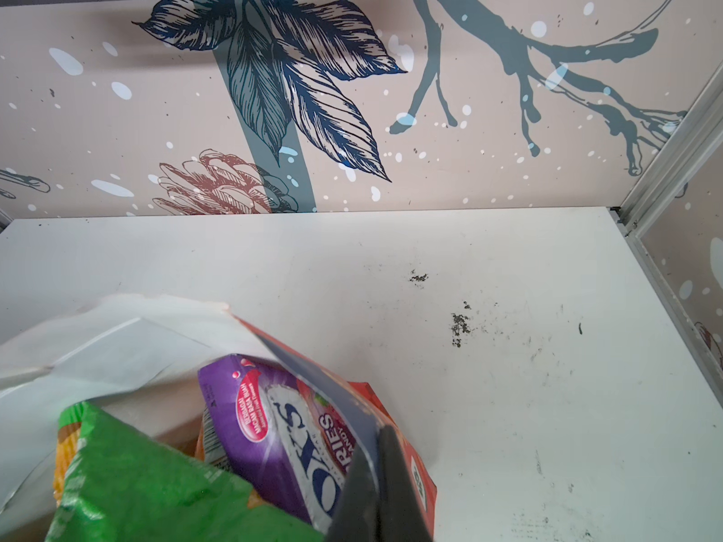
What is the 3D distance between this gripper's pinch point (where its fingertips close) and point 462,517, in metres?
0.29

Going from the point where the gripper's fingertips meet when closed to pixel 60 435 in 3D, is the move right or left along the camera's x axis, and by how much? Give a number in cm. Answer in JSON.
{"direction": "left", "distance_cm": 11.6}

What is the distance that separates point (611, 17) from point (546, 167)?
0.624 ft

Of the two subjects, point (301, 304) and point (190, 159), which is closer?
point (301, 304)

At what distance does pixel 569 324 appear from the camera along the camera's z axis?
394 mm

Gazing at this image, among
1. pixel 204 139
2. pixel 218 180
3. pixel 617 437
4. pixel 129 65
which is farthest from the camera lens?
pixel 218 180

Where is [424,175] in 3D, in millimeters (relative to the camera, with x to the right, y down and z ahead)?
(108, -154, 512)

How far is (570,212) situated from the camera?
504 mm

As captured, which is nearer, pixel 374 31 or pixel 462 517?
pixel 462 517

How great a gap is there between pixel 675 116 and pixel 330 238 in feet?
1.75

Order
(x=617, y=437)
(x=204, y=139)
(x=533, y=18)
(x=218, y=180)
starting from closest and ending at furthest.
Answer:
(x=617, y=437), (x=533, y=18), (x=204, y=139), (x=218, y=180)

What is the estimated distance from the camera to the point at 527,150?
0.46m

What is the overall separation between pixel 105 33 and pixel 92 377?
1.558 ft

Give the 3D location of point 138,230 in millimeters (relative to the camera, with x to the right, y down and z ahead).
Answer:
(-405, -70, 579)

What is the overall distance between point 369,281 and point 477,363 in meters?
0.19

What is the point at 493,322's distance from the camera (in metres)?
0.41

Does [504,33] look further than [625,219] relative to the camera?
No

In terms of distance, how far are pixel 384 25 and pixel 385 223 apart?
0.861ft

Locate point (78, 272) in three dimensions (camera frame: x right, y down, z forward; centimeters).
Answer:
(-46.9, 0.2, 53.2)

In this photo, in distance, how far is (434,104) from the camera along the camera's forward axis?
1.399 feet

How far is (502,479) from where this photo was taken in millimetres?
311

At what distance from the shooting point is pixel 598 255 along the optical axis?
45.0cm

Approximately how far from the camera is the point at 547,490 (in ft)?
0.99

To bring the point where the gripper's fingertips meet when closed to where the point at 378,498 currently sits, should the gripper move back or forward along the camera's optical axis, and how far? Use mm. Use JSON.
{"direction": "back", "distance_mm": 27}

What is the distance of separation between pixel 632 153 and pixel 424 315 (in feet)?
1.33

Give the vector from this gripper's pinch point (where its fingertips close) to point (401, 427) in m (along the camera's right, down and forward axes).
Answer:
(0.043, 0.118, 0.254)

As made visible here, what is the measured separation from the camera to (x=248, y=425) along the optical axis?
0.13 m
